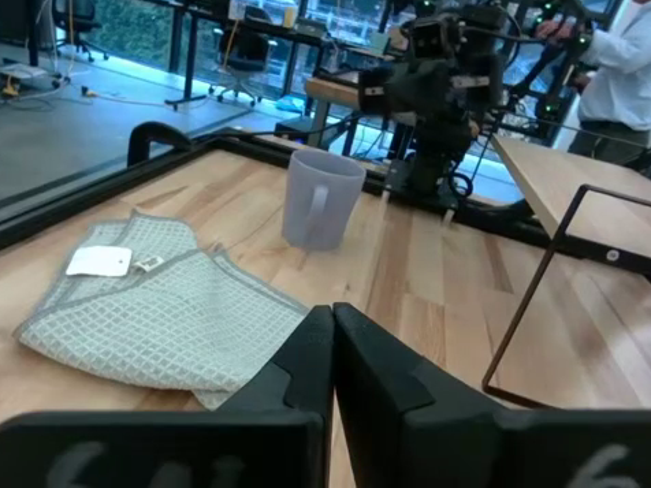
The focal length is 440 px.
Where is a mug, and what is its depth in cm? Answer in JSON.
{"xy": [326, 175], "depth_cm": 47.3}
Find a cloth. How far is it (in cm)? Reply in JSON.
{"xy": [182, 326], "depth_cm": 31.9}
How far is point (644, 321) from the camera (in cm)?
54.8
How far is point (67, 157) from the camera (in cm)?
295.1
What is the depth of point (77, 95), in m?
4.385
